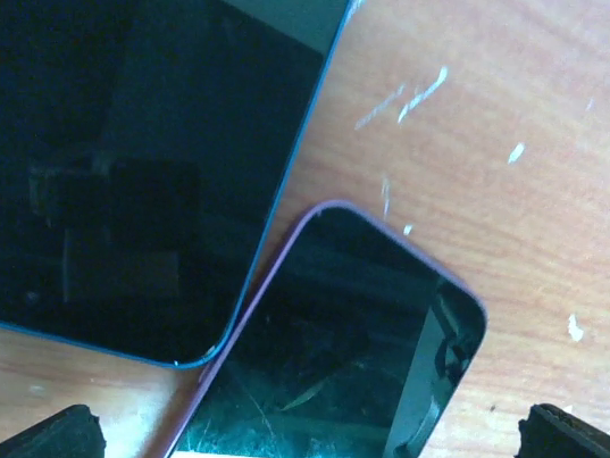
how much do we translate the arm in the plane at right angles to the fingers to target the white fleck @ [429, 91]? Right by 1.3 inches, then up by 2.5 inches.
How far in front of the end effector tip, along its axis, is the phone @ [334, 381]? 1.0 inches.
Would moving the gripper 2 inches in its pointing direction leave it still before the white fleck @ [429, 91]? Yes.
